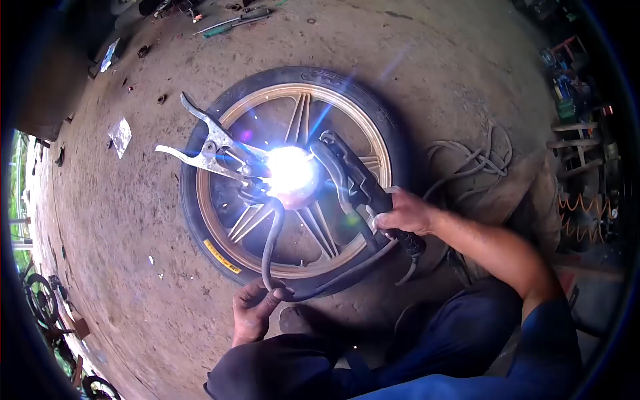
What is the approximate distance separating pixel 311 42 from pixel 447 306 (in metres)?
0.79

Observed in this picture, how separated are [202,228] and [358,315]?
1.582ft

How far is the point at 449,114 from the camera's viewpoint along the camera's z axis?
1.844 feet

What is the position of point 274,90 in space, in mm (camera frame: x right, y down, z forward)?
(-122, -268, 466)

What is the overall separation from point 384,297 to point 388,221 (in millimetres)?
347

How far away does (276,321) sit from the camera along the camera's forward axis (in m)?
0.50

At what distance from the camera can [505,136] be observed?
582 millimetres

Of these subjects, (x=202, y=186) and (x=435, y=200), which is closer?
(x=202, y=186)

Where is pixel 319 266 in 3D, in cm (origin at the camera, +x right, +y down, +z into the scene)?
(-0.7, 16.6, 46.1)

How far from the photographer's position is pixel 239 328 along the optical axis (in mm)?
274

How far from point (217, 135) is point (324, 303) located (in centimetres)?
48.9

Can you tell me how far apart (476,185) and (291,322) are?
706 mm

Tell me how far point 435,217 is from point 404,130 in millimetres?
325

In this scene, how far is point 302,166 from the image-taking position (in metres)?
0.47

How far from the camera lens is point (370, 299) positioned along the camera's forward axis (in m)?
0.53

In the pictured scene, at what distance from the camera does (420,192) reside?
528mm

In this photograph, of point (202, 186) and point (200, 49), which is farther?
point (200, 49)

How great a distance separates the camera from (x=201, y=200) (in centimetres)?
44.5

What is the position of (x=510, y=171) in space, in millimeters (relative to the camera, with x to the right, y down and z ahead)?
(726, -93, 540)

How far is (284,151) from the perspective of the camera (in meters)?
0.47

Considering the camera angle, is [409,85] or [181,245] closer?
[181,245]
